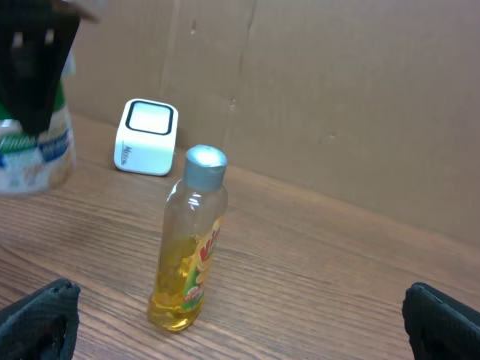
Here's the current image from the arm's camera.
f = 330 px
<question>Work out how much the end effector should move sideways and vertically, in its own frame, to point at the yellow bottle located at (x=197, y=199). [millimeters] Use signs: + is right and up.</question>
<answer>(-39, -43)</answer>
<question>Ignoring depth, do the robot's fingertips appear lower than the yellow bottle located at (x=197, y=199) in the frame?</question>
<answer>yes</answer>
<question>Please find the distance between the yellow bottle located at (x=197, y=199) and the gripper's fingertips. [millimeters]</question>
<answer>151</answer>
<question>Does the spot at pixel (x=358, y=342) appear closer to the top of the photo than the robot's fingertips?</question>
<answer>no</answer>
